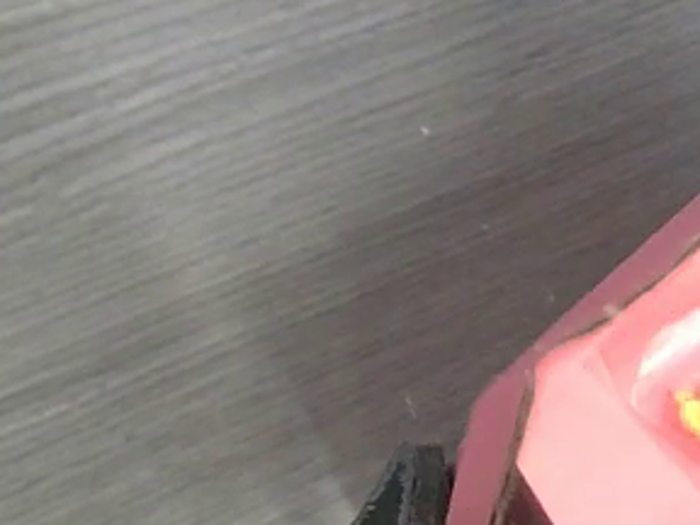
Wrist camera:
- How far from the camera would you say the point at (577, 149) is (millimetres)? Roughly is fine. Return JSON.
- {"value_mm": 229}
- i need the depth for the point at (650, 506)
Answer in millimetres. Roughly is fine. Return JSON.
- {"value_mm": 209}
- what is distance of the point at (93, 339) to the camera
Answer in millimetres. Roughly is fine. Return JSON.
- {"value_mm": 201}
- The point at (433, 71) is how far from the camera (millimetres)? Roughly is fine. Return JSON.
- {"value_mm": 222}
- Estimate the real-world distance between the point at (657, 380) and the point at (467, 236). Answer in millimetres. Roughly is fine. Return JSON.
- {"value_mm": 55}
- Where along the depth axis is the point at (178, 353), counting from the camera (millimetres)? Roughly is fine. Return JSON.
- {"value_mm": 205}
